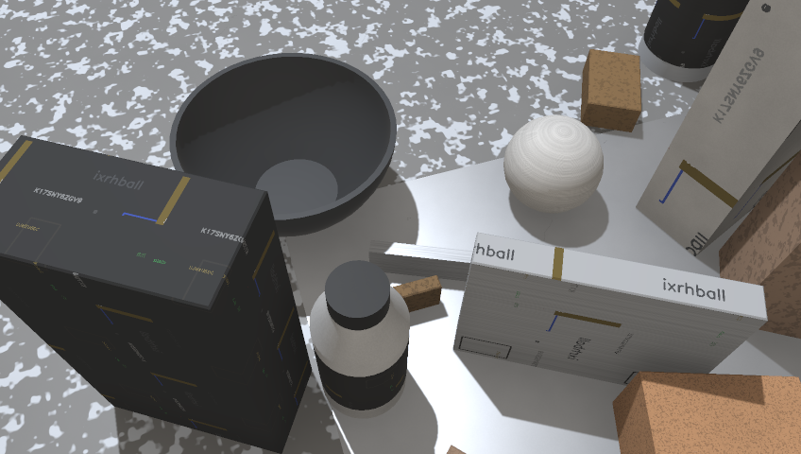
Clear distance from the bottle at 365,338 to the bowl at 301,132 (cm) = 4.9
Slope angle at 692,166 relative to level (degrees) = 90
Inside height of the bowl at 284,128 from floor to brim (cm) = 6.4
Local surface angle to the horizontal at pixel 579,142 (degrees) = 22
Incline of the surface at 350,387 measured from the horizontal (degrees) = 90
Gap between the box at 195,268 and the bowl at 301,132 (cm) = 5.1
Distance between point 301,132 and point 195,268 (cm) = 26.1
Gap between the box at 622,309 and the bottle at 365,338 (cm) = 3.2
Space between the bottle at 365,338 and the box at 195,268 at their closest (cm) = 0.6
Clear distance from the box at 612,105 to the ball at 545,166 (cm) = 4.6
